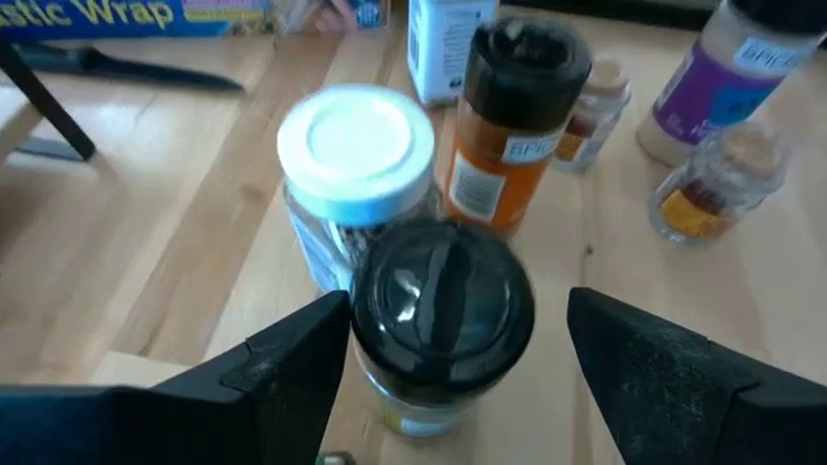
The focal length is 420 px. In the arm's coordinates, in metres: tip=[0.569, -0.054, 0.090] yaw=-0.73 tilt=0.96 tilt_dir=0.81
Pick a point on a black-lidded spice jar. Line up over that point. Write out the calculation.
Black-lidded spice jar: pixel (439, 310)
Spot straight below the gripper: (455, 309)
Error right in the picture ~ -0.005 m
Error up in the picture ~ -0.007 m
Picture right, in the arm's axes = (cos(yaw), sin(yaw)) = (cos(-0.73), sin(-0.73)) = (0.745, -0.667)
Picture up, in the arm's axes = (-sin(yaw), cos(yaw)) = (0.667, 0.745)
Move = error right * picture right + error up * picture up = -0.005 * (0.745, -0.667) + (-0.007) * (0.667, 0.745) = (-0.008, -0.002) m
Target = tip + move = (0.569, -0.054) + (-0.008, -0.002) = (0.561, -0.056) m
Distance to move = sqrt((-0.008)**2 + (-0.002)**2) = 0.008 m
Lined up before moving (within 0.02 m)? 0.008 < 0.02, so yes
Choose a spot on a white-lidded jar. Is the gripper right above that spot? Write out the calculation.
White-lidded jar: pixel (355, 147)
Spot straight below the gripper: (455, 309)
Error right in the picture ~ -0.028 m
Error up in the picture ~ 0.040 m
Picture right, in the arm's axes = (cos(yaw), sin(yaw)) = (cos(-0.73), sin(-0.73)) = (0.745, -0.667)
Picture up, in the arm's axes = (-sin(yaw), cos(yaw)) = (0.667, 0.745)
Move = error right * picture right + error up * picture up = -0.028 * (0.745, -0.667) + 0.040 * (0.667, 0.745) = (0.006, 0.048) m
Target = tip + move = (0.569, -0.054) + (0.006, 0.048) = (0.575, -0.006) m
Distance to move = sqrt(0.006**2 + 0.048**2) = 0.048 m
Lined up (within 0.02 m)? 0.048 >= 0.02, so no
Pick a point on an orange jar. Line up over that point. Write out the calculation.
Orange jar: pixel (503, 142)
Spot straight below the gripper: (455, 309)
Error right in the picture ~ 0.024 m
Error up in the picture ~ 0.075 m
Picture right, in the arm's axes = (cos(yaw), sin(yaw)) = (cos(-0.73), sin(-0.73)) = (0.745, -0.667)
Picture up, in the arm's axes = (-sin(yaw), cos(yaw)) = (0.667, 0.745)
Move = error right * picture right + error up * picture up = 0.024 * (0.745, -0.667) + 0.075 * (0.667, 0.745) = (0.068, 0.040) m
Target = tip + move = (0.569, -0.054) + (0.068, 0.040) = (0.637, -0.014) m
Distance to move = sqrt(0.068**2 + 0.040**2) = 0.079 m
Lined up before moving (within 0.02 m)? 0.079 >= 0.02, so no
